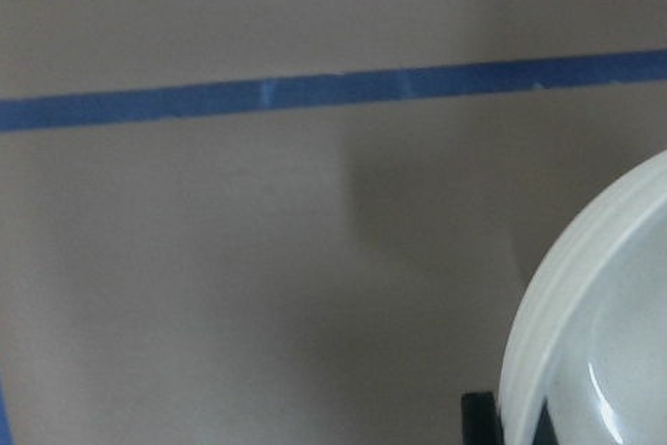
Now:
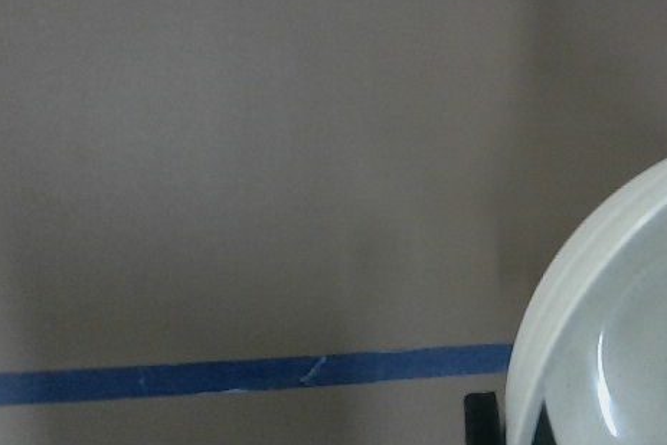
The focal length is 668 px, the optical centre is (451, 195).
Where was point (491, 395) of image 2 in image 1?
on the gripper
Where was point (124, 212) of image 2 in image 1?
out of view
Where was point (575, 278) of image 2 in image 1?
moved
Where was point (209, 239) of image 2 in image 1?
out of view
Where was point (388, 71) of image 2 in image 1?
out of view
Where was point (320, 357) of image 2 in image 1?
out of view
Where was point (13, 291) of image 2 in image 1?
out of view
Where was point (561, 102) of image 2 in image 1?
out of view
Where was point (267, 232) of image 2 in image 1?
out of view
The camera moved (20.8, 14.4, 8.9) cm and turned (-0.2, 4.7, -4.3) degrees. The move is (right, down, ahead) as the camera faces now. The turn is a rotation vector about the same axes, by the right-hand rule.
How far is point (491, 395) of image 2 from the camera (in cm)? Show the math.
Same point in image 1: it moves with the camera, so can't triangulate
Depth ≈ 15.5 cm
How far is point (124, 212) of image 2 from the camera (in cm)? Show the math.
Same point in image 1: out of view, so can't triangulate
Depth ≈ 18.2 cm
